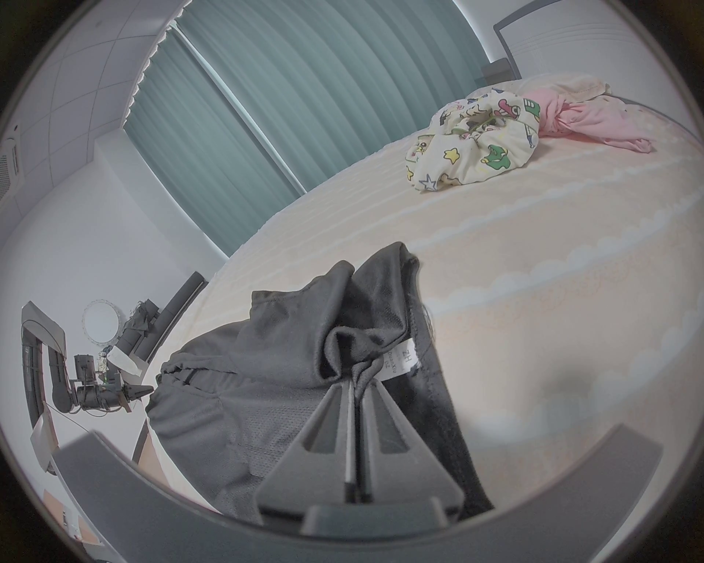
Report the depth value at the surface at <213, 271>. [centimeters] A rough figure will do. 214 cm
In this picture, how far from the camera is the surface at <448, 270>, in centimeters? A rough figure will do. 13 cm
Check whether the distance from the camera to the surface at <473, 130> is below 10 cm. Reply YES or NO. NO
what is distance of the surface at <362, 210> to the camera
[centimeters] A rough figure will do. 32 cm
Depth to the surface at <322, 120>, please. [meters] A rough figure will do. 1.17 m
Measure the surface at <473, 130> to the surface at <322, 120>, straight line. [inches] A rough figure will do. 57 in
